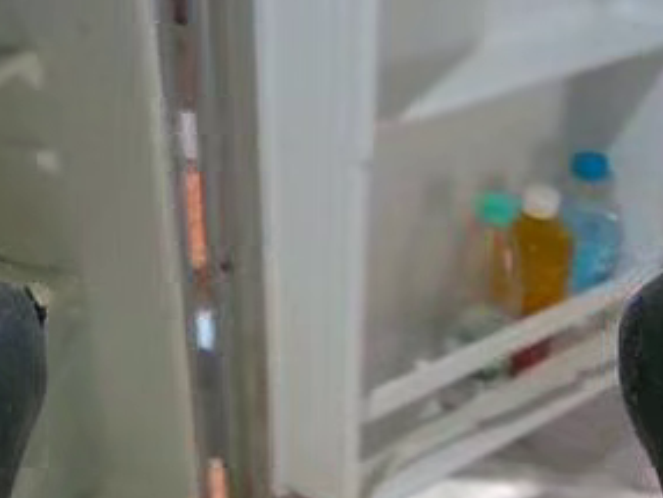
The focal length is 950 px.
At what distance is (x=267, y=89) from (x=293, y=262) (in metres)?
0.125

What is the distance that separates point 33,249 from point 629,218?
0.513 m

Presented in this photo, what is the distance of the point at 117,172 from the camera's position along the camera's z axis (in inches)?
25.80

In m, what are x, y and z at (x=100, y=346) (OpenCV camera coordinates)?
(-0.187, 0.078, 0.747)

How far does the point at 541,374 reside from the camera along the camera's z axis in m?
0.825

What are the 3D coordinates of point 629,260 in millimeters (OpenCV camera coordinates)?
(267, 11, 861)

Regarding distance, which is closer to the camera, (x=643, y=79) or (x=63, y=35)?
(x=63, y=35)

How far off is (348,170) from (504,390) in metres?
0.306

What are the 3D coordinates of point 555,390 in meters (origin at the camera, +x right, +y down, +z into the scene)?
(0.202, 0.128, 0.860)

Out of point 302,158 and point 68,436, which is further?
point 68,436

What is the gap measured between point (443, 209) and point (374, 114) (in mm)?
225

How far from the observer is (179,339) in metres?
0.722

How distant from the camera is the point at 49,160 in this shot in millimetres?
666

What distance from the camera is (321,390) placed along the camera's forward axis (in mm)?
702

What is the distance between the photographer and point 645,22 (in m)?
0.763

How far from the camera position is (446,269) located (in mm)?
811

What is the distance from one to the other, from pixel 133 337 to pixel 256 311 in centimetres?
10.9

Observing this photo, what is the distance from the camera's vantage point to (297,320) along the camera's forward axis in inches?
26.90

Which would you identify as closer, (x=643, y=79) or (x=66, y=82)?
(x=66, y=82)

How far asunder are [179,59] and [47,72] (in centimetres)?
9.5

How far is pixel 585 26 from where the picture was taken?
2.461 feet
